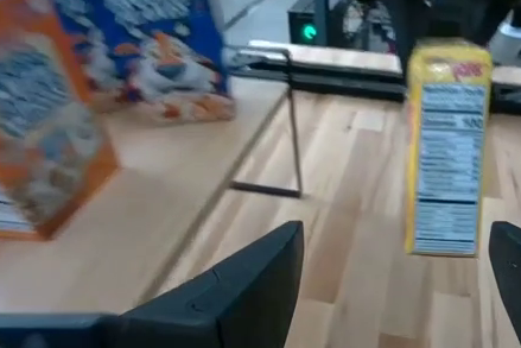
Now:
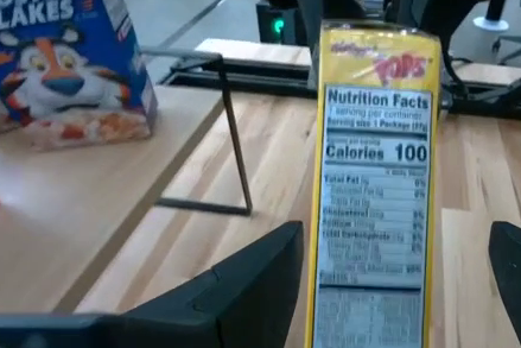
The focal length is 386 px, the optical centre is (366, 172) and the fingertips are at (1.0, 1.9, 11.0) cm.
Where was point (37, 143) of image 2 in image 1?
[144, 119]
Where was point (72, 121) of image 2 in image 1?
[172, 102]
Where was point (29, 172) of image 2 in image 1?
[139, 144]
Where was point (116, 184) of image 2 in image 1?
[207, 157]
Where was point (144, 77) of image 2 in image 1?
[227, 67]
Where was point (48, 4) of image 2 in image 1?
[171, 5]
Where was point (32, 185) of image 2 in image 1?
[142, 155]
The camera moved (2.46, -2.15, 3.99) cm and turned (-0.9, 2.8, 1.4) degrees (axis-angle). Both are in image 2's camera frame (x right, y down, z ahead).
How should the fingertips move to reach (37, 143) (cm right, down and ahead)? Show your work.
In image 1: (144, 119)
Lens distortion: small
Corrected for the turn = (144, 119) rotated by (0.9, -2.8, -1.4) degrees = (116, 117)
Parallax in x = 116 - 37 = 79 px
Pixels from centre = 116 - 366 = -250 px
Depth = (focal length * move right - pixels from centre * move ahead) / parallax = (386 * 2.46 - (-250) * 3.99) / 79 = (949.56 - (-997.5)) / 79 = 1947.06 / 79 = 24.6 cm
Right of the camera: about -21.3 cm
Down from the camera: about -1.9 cm
From the fingertips = (right, down, depth) - fingertips = (-21.3, -1.9, 24.6) - (1.0, 1.9, 11.0) = (-22.3, -3.8, 13.6) cm
Is that point where the fingertips would close? no
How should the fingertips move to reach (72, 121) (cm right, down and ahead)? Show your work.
In image 1: (172, 102)
Lens distortion: small
Corrected for the turn = (172, 102) rotated by (0.9, -2.8, -1.4) degrees = (145, 99)
Parallax in x = 145 - 72 = 73 px
Pixels from centre = 145 - 366 = -221 px
Depth = (focal length * move right - pixels from centre * move ahead) / parallax = (386 * 2.46 - (-221) * 3.99) / 73 = (949.56 - (-881.79)) / 73 = 1831.35 / 73 = 25.1 cm
Right of the camera: about -19.4 cm
Down from the camera: about -3.4 cm
From the fingertips = (right, down, depth) - fingertips = (-19.4, -3.4, 25.1) - (1.0, 1.9, 11.0) = (-20.4, -5.3, 14.1) cm
Is that point where the fingertips would close? no
